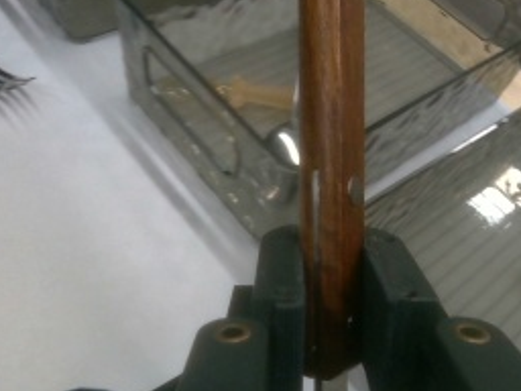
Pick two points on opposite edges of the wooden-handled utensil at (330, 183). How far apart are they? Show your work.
Actual span: about 1.2 cm
Edge pixels: (302, 183), (363, 183)
Span in pixels = 363 - 302 = 61 px
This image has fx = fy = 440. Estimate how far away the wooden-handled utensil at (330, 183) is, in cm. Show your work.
Distance from the camera = focal length * actual span / span in pixels = 440 * 1.2 / 61 = 8.7 cm
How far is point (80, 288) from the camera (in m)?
0.222
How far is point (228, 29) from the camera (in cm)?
31.4
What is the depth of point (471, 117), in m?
0.348
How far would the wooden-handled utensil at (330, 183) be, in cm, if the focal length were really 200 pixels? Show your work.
Distance from the camera = focal length * actual span / span in pixels = 200 * 1.2 / 61 = 3.9 cm
